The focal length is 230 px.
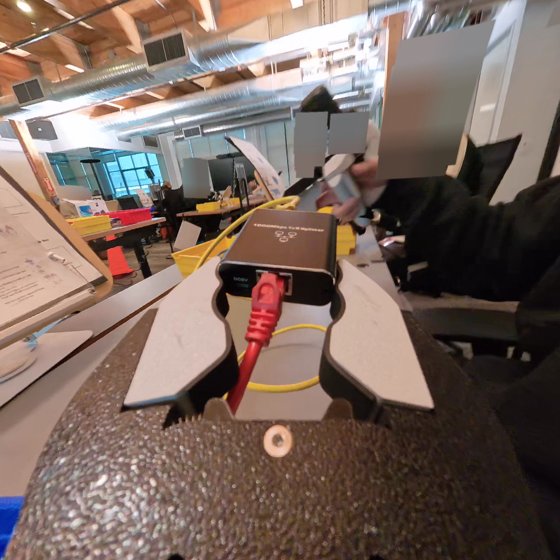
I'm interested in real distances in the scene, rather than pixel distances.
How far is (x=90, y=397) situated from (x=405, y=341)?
0.092 m

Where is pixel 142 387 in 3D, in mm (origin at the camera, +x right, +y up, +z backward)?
(-37, -29, -63)

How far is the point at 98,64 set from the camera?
4.127 metres

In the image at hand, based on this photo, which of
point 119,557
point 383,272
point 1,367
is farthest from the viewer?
point 383,272

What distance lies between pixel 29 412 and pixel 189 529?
449mm

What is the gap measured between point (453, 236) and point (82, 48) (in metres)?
6.360

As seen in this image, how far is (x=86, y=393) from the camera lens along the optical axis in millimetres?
61

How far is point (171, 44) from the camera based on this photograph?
10.015 feet

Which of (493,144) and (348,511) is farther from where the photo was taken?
(493,144)

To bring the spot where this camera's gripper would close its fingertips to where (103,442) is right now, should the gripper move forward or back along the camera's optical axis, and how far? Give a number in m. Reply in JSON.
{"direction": "back", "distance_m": 0.091}

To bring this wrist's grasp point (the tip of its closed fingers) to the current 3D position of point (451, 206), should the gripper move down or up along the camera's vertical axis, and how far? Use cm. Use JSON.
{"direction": "up", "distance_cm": 9.7}

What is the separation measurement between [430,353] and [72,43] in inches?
250.74

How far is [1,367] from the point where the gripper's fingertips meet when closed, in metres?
0.561

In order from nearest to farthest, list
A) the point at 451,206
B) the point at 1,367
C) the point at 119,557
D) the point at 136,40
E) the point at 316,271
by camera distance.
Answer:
the point at 119,557 < the point at 316,271 < the point at 451,206 < the point at 1,367 < the point at 136,40

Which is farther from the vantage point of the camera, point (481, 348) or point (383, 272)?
point (383, 272)

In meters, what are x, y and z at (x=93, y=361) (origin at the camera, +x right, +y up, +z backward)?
(-0.322, -0.141, -0.405)

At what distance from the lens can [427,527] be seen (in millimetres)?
39

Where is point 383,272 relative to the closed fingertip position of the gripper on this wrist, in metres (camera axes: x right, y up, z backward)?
(0.273, 0.009, -0.479)

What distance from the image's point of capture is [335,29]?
2.812m

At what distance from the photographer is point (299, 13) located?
2745 millimetres

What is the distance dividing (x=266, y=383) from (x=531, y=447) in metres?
0.259

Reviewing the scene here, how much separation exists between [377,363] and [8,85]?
7958 millimetres

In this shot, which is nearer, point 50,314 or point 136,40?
point 50,314

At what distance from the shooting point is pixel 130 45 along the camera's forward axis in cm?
347.2

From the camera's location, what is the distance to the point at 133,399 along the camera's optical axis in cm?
6.0

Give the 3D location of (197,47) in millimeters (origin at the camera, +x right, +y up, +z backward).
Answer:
(-1083, 3031, -3066)

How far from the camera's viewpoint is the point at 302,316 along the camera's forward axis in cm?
46.6
